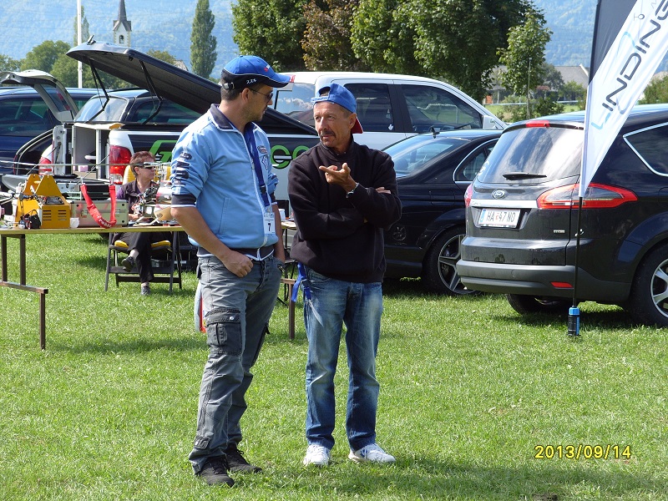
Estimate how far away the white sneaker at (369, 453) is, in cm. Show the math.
Edge pixels: (348, 455), (395, 458)
Physical span across the view ≈ 21.6 cm
Span in the image = √((395 - 348)² + (458 - 455)²) = 47 px
Focal length ≈ 2450 px
Depth = focal length × physical span / span in the image = 2450 × 21.6 / 47 = 1126.0 cm
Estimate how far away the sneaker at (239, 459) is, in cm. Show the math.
Edge pixels: (229, 444), (258, 472)
Physical span across the view ≈ 18.1 cm
Span in the image = √((258 - 229)² + (472 - 444)²) = 40 px
Depth = focal length × physical span / span in the image = 2450 × 18.1 / 40 = 1108.6 cm
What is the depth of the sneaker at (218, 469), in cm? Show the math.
Edge pixels: (196, 475), (229, 475)
Physical span across the view ≈ 14.1 cm
Span in the image = 229 - 196 = 33 px
Depth = focal length × physical span / span in the image = 2450 × 14.1 / 33 = 1046.8 cm
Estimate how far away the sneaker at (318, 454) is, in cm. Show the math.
Edge pixels: (303, 458), (330, 458)
Physical span across the view ≈ 12.2 cm
Span in the image = 330 - 303 = 27 px
Depth = focal length × physical span / span in the image = 2450 × 12.2 / 27 = 1107.0 cm
